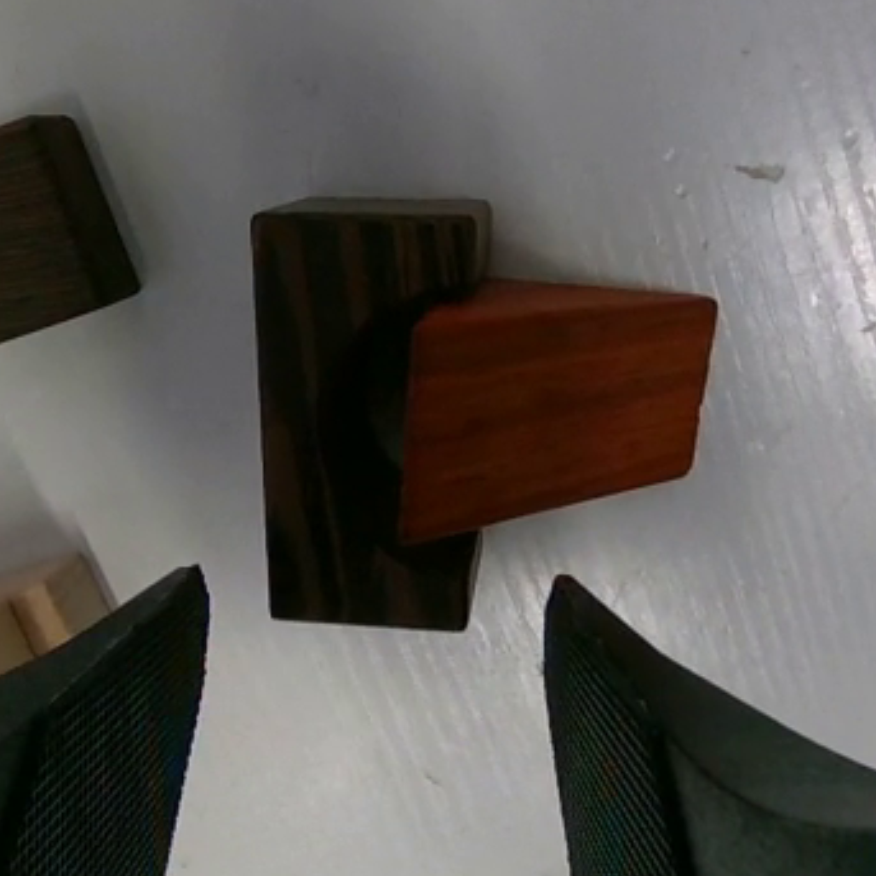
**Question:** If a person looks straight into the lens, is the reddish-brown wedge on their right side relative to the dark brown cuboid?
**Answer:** no

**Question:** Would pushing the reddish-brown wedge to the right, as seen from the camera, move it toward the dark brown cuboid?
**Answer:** no

